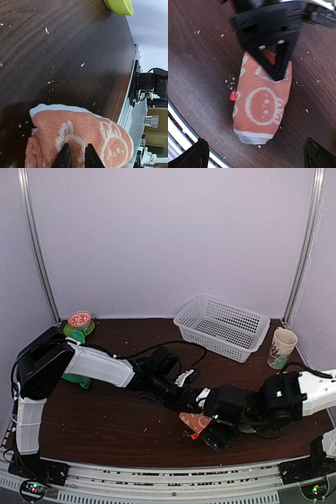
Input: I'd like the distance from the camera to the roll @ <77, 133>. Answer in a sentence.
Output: The camera is 9 centimetres from the roll @ <77, 133>.
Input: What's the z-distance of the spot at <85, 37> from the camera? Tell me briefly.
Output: Close to 17 centimetres.
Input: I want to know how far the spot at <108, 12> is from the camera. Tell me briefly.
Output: Maybe 25 centimetres.
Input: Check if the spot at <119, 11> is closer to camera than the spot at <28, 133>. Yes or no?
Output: no
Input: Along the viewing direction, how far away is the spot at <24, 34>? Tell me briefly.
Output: Depth: 9 centimetres.
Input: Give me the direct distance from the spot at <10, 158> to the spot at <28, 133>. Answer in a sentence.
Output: It's about 3 centimetres.
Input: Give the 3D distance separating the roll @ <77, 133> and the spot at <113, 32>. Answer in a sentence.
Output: It comes to 25 centimetres.
